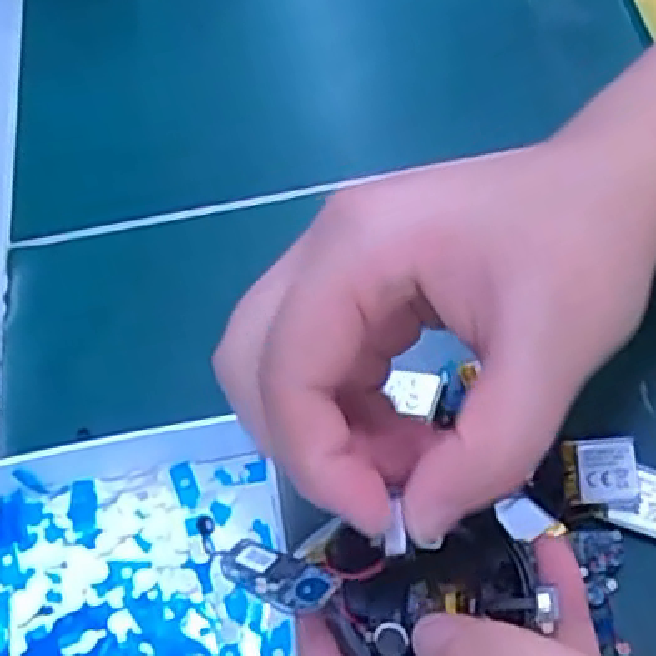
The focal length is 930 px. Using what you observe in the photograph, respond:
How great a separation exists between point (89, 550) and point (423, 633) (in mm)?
133

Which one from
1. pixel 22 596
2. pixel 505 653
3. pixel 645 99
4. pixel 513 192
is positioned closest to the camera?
pixel 505 653

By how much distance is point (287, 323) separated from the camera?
21.2cm

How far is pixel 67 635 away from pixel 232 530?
0.057 metres

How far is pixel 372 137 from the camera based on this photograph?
61.9cm

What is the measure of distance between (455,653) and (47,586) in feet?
0.497

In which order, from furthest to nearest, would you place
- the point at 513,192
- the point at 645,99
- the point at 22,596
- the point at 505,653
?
1. the point at 22,596
2. the point at 645,99
3. the point at 513,192
4. the point at 505,653

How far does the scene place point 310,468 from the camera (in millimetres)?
207

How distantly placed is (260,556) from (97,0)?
0.370 metres

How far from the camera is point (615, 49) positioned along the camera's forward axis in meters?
0.610

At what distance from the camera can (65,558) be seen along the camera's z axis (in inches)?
11.85

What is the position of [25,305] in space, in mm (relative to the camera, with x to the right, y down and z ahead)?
(-114, -9, 362)

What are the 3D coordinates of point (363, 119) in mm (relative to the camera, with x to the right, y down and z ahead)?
(25, -140, 611)

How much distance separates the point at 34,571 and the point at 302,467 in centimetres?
13.2

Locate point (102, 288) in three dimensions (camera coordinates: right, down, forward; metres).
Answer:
(-0.087, -0.016, 0.369)

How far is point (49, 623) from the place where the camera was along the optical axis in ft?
0.962

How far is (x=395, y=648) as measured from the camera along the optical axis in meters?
0.210

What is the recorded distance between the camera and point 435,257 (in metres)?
0.203

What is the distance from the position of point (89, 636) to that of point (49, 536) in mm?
34

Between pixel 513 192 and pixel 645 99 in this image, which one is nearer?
pixel 513 192

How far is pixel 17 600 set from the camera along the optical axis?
296mm

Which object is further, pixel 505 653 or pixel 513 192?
pixel 513 192
